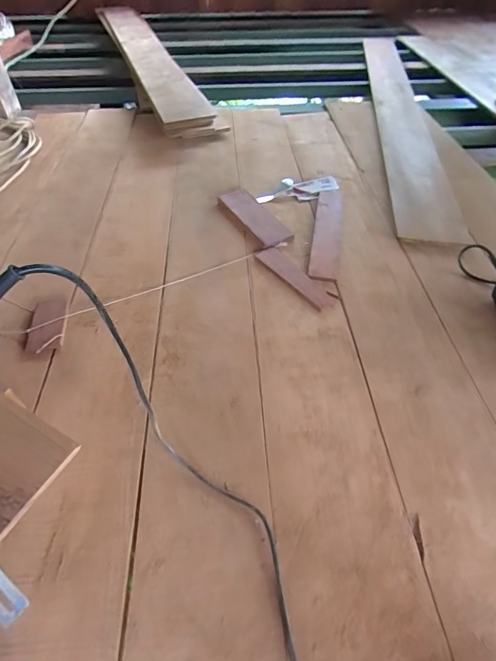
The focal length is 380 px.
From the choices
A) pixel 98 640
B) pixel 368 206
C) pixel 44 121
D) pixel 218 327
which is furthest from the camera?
pixel 44 121

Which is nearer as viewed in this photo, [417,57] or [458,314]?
[458,314]

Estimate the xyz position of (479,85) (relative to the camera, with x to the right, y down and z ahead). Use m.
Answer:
(0.962, -1.020, 1.555)

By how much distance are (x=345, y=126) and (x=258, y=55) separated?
793 mm

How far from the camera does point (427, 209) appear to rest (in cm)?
101.0

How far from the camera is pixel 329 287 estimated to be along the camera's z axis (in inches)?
32.82

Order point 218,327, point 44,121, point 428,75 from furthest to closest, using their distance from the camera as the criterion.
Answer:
1. point 428,75
2. point 44,121
3. point 218,327

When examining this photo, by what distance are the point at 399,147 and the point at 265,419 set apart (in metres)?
0.992

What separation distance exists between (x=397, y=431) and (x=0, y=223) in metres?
1.079

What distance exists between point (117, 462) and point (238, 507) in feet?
0.654

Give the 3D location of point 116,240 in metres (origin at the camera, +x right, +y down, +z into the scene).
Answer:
(-0.330, -0.227, 0.942)

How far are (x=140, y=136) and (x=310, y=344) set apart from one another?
97.9 centimetres

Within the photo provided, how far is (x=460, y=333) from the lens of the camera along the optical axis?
0.756m

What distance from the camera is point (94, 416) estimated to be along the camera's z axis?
2.090 feet

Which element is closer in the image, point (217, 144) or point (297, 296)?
point (297, 296)

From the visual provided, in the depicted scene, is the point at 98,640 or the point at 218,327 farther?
the point at 218,327

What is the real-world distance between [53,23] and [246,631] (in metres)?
2.805

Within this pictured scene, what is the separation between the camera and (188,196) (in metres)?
1.067

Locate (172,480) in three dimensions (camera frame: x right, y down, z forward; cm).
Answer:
(-11.4, 22.4, 58.1)

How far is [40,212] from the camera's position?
1.004m

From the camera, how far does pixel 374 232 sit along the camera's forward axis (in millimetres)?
977

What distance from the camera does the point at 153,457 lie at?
60.2 cm

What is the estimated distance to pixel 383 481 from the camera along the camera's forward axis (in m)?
0.586
